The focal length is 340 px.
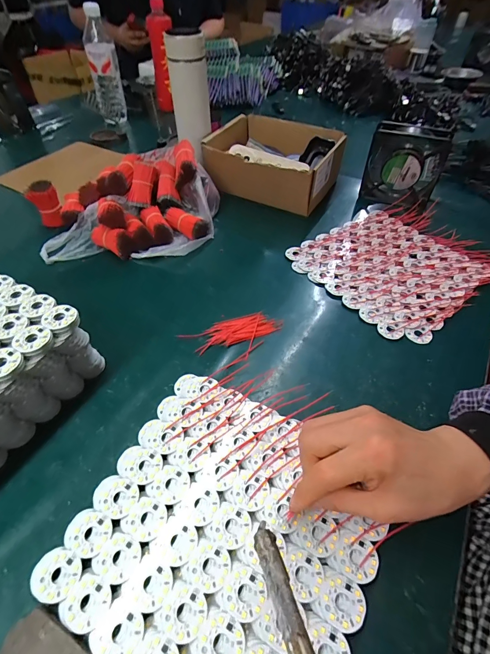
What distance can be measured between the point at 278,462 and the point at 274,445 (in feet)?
0.050

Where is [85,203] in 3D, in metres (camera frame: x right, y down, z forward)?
(-0.265, -0.204, 0.556)

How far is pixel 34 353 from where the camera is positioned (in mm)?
295

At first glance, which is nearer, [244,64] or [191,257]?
[191,257]

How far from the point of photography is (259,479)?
29.3cm

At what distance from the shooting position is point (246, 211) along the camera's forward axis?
60.6 cm

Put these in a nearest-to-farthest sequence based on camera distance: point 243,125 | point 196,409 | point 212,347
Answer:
point 196,409, point 212,347, point 243,125

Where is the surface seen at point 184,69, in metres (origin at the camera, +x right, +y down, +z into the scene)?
(-0.095, -0.406, 0.530)

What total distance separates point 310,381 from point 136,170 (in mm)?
422

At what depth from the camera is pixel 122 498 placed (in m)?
0.284

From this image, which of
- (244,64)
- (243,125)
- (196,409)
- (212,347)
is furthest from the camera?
(244,64)

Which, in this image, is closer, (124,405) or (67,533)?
(67,533)

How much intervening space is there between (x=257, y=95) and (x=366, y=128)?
0.330 metres

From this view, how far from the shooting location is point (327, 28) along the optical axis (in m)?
1.212

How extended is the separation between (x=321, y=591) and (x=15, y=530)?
0.248 meters

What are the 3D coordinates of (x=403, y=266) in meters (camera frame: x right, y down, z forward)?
(0.229, -0.088, 0.487)

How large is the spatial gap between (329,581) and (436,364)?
0.834 ft

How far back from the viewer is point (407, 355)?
393 millimetres

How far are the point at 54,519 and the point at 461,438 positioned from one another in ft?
1.101

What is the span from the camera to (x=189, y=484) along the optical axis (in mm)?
291

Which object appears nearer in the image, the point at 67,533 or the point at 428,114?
the point at 67,533

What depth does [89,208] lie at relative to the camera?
21.24 inches

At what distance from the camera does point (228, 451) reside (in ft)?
1.013
